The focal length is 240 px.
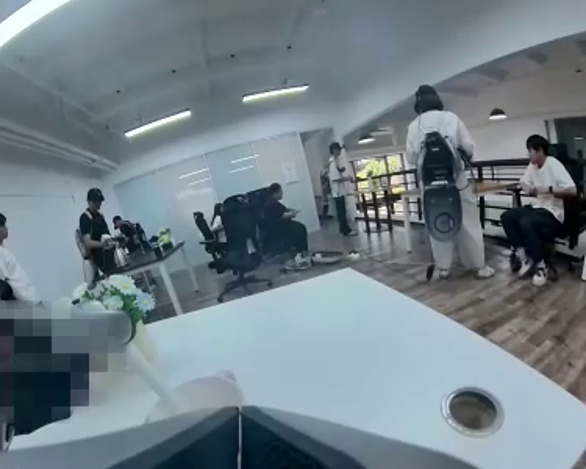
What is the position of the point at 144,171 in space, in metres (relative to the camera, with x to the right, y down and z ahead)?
(-2.935, -1.440, 4.292)

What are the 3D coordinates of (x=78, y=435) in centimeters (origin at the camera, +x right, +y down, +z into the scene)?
(-30.0, 28.1, 16.9)

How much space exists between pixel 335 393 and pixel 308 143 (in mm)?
5657

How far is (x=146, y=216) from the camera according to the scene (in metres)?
4.250

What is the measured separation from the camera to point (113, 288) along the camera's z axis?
0.322 m

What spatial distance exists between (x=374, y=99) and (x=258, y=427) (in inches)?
203.96

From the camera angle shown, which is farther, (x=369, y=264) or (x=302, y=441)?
(x=369, y=264)

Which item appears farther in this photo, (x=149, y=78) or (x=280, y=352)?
(x=149, y=78)

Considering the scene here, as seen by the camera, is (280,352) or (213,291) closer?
(280,352)

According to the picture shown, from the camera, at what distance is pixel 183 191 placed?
176.69 inches

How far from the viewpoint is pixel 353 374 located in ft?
0.925

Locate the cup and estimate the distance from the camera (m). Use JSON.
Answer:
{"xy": [197, 397], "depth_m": 0.147}

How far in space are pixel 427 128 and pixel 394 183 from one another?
8.888 ft

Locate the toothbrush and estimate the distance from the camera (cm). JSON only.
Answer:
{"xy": [158, 386], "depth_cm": 12.6}

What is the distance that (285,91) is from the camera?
166.03 inches

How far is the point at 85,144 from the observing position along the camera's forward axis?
3.294m

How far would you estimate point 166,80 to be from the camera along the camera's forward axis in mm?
3590

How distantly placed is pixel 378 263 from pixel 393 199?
83.49 inches

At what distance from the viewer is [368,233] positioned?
169.55 inches
